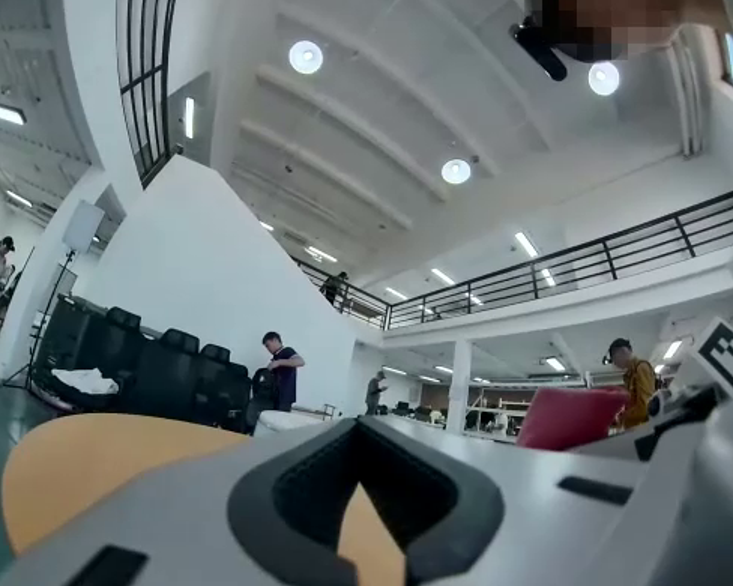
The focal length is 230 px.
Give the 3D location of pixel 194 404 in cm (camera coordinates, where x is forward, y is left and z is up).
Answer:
(131.3, 127.4, -82.4)

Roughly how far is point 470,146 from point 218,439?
5950 millimetres

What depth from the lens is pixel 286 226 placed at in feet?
25.144

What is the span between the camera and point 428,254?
251.40 inches

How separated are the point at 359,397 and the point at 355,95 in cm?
754.8

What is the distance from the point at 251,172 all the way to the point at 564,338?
830.6cm

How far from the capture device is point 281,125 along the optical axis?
15.329ft

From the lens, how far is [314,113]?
14.365 feet

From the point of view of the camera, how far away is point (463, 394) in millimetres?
3555

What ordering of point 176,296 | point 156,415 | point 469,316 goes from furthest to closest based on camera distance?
point 469,316
point 176,296
point 156,415

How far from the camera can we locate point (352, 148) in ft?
16.730

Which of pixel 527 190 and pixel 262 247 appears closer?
pixel 262 247

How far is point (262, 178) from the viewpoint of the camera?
5898 mm

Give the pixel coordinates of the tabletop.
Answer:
[102, 460]

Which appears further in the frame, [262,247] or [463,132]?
[463,132]

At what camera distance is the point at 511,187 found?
4534 millimetres

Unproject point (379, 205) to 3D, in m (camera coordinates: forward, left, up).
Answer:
(6.332, -0.378, 2.528)

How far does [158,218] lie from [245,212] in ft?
4.124
